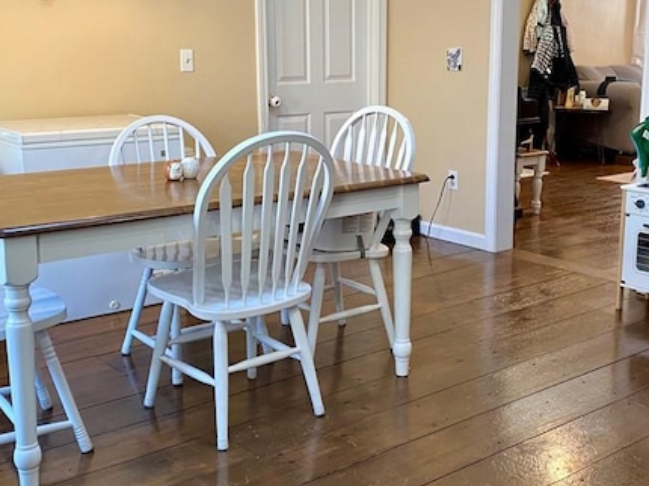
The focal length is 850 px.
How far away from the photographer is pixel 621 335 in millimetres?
3546

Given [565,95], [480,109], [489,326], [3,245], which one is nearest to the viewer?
[3,245]

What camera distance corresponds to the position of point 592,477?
2413mm

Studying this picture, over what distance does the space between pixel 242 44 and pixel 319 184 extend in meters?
2.29

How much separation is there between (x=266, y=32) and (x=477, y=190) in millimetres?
1530

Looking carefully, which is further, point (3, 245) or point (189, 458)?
point (189, 458)

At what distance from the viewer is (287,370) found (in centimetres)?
319

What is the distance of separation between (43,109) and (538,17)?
19.8 ft

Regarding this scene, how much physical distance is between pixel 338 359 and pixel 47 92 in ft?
6.44

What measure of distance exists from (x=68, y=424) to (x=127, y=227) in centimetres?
63

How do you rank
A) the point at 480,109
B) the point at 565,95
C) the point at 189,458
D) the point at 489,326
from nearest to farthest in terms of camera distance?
the point at 189,458 → the point at 489,326 → the point at 480,109 → the point at 565,95

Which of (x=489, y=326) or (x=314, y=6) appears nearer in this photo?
(x=489, y=326)

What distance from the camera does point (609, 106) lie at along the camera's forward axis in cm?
837

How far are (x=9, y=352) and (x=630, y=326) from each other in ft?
8.37

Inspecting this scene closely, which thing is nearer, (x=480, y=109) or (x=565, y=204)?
(x=480, y=109)

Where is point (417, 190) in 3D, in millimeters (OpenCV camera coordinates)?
(331, -186, 3020)

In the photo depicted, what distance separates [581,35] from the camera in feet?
31.3

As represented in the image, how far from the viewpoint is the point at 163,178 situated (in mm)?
2878

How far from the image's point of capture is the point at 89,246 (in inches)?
91.6

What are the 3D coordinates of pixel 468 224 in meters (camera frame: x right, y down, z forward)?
(0.86, -0.11, 5.08)

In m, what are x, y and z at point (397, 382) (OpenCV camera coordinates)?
(0.26, 0.50, 3.08)

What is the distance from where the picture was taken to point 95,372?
319 centimetres

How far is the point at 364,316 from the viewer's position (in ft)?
12.5
